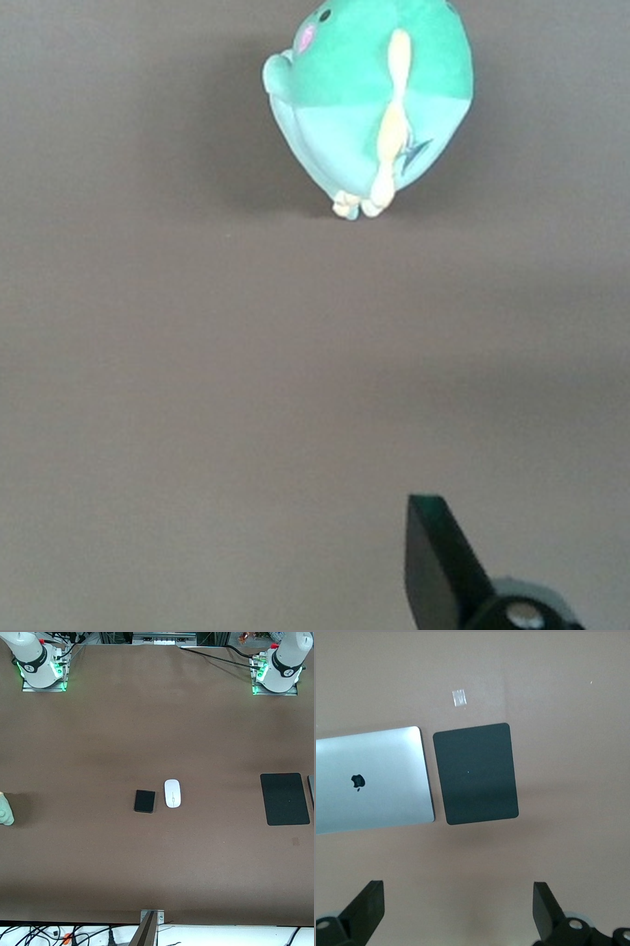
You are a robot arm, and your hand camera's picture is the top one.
The green plush dinosaur @ (377, 85) — how wide is it in reality, in mm? Tell me briefly.
Looks like 128 millimeters.

How far is the green plush dinosaur @ (377, 85) from me, looking through this camera, in mm? Answer in a sentence.
That's 383 millimeters.

